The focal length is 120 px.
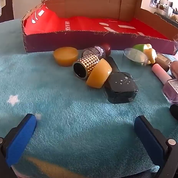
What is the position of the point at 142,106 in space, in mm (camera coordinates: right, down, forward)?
(64, 21, 131)

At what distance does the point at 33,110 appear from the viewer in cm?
11.3

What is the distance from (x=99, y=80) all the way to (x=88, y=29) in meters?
0.204

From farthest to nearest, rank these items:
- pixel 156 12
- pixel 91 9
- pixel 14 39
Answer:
pixel 156 12 → pixel 91 9 → pixel 14 39

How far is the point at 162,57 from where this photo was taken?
0.636ft

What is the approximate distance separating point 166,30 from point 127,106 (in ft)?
0.940

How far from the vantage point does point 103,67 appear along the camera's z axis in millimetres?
128

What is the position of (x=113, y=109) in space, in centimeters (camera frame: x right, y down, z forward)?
(2.7, 2.3, 12.5)

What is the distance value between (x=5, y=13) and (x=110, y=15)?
1.242m

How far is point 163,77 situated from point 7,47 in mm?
306

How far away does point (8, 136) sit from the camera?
0.067 m

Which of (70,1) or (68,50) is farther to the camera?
(70,1)

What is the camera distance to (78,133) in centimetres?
10.3

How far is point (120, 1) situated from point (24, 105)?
0.456 metres

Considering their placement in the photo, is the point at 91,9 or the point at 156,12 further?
the point at 156,12

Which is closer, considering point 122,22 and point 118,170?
point 118,170

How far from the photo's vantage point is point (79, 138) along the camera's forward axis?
3.91 inches

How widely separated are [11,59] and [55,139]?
16.3 cm

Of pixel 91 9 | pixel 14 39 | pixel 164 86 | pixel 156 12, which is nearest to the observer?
pixel 164 86

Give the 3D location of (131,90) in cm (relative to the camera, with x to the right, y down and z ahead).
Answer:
(4.6, 0.2, 12.3)

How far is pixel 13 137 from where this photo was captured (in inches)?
2.65

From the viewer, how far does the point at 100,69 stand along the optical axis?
0.127 meters

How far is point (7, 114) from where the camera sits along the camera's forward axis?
0.103 metres
